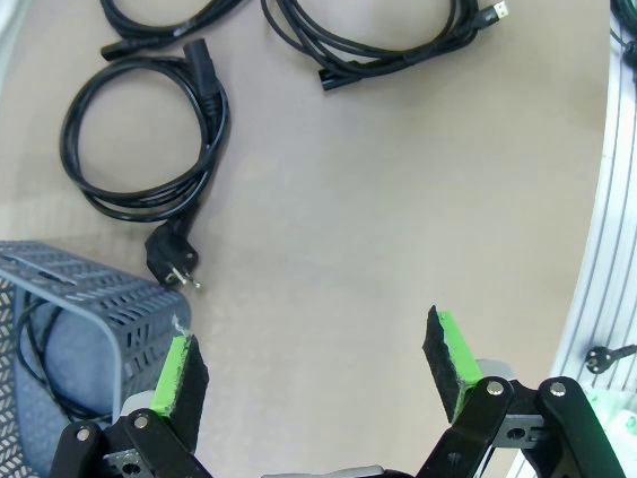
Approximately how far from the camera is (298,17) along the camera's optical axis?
0.275 meters

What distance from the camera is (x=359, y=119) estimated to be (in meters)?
0.302

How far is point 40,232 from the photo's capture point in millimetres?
335

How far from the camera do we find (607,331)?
428mm

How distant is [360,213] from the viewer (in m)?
0.306

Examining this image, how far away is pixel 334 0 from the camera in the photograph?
29.7 centimetres

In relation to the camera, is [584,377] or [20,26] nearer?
[20,26]

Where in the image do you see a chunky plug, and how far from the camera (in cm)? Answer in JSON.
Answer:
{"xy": [171, 253], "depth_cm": 29.4}

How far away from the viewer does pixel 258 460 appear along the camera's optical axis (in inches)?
12.83

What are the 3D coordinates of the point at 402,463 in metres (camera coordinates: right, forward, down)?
(0.072, 0.314, 0.195)

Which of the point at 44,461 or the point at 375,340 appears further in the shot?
the point at 44,461

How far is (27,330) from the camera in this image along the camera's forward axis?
0.328 metres

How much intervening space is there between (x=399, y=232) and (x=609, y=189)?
12.88 inches

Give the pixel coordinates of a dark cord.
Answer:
(20, 339)

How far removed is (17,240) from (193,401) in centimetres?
35.2

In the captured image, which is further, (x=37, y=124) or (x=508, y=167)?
(x=37, y=124)

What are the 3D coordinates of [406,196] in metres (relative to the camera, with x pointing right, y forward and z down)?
(0.066, 0.302, -0.032)

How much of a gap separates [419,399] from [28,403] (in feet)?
1.326

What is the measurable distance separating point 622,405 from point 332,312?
45.4 centimetres
